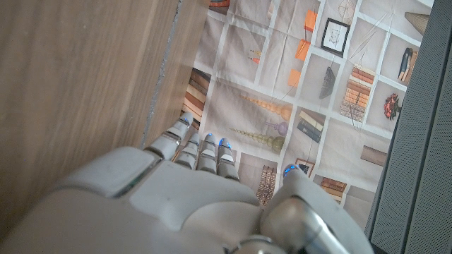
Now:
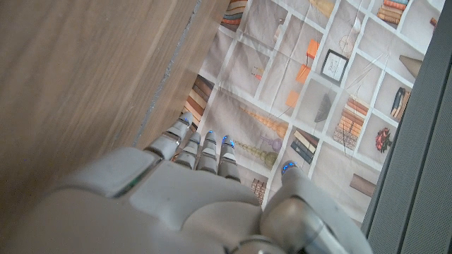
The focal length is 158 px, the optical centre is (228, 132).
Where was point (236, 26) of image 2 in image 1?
[226, 8]
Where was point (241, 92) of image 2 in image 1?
[240, 79]
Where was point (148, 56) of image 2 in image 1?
[139, 59]
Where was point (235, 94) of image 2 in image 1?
[234, 82]
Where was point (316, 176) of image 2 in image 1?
[326, 153]
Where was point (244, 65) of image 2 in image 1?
[240, 49]
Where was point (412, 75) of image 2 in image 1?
[418, 32]
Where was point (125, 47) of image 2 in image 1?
[112, 55]
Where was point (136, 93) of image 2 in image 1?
[133, 102]
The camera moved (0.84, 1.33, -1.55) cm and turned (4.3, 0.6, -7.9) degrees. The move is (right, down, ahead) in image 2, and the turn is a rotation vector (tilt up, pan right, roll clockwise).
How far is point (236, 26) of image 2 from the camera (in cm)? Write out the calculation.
Match in image 1: (226, 8)
Lens distortion: small, but non-square pixels can throw off triangulation
Estimated depth ≈ 57.6 cm
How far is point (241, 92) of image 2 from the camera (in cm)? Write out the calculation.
Match in image 1: (240, 79)
Lens distortion: small
Without the rotation = (240, 79) rotated by (-4.3, -0.6, 7.9) degrees = (244, 94)
Shift in x = 244 - 241 = 3 px, too small to triangulate
Estimated depth ≈ 57.3 cm
